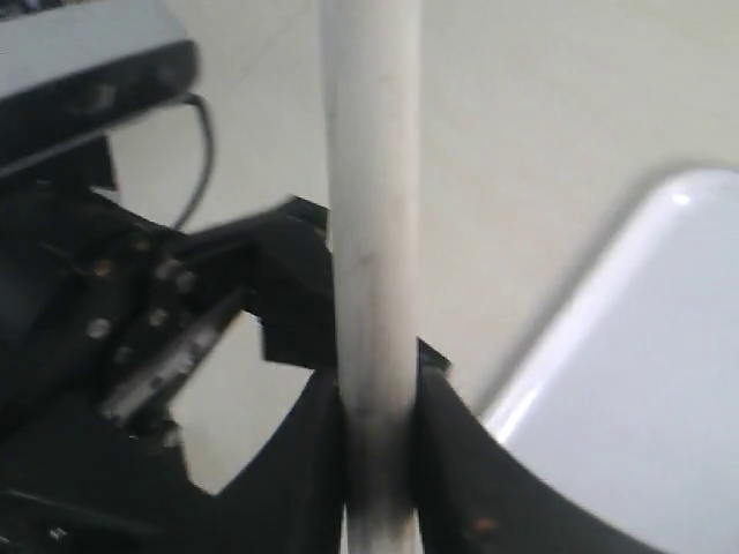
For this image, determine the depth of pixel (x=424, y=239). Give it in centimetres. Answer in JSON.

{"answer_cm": 41.4}

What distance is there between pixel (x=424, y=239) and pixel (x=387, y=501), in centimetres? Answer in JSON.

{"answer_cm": 32.1}

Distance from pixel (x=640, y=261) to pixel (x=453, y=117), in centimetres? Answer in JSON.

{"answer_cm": 18.5}

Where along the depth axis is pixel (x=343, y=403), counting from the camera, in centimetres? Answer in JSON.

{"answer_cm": 9.8}

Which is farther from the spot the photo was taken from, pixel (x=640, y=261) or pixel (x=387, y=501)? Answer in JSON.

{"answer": "pixel (x=640, y=261)"}

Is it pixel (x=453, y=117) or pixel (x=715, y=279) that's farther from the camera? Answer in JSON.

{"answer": "pixel (x=453, y=117)"}

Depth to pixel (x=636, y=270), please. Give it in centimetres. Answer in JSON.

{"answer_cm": 31.8}

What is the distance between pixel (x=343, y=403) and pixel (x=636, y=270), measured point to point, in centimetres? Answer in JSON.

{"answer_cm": 26.8}

